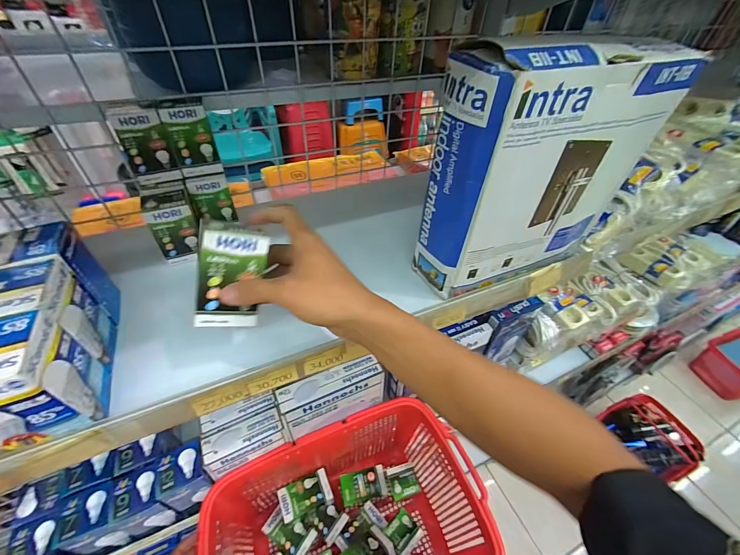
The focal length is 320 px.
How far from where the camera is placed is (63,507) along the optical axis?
44.7 cm

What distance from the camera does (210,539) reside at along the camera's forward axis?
0.452 metres

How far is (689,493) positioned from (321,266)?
2064mm

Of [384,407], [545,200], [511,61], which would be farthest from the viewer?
[384,407]

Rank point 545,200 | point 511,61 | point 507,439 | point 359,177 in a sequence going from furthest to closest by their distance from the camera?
point 359,177, point 545,200, point 507,439, point 511,61

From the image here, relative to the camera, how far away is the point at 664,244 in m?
0.922

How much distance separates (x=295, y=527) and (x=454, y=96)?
72.9 cm

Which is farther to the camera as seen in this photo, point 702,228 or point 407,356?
point 702,228

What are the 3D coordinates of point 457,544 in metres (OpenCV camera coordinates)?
(0.165, 0.500, 0.599)

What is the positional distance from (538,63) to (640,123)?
17.3 centimetres

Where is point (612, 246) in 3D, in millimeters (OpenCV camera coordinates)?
(379, -49, 501)

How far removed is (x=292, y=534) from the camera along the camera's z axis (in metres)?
0.577

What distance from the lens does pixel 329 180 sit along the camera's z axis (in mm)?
625

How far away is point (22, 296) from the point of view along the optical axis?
263 mm

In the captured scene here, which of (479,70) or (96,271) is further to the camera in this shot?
(96,271)

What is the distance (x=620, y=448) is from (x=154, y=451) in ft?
2.030

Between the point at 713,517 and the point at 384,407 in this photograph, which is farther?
the point at 713,517

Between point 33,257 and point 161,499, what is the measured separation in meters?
0.369

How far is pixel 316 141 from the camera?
580 mm

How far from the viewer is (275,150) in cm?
56.1

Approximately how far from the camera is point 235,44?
42.8 centimetres

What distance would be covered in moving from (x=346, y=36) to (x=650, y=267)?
92.5 centimetres

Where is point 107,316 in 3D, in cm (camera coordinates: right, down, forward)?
(-29.2, 4.4, 35.6)
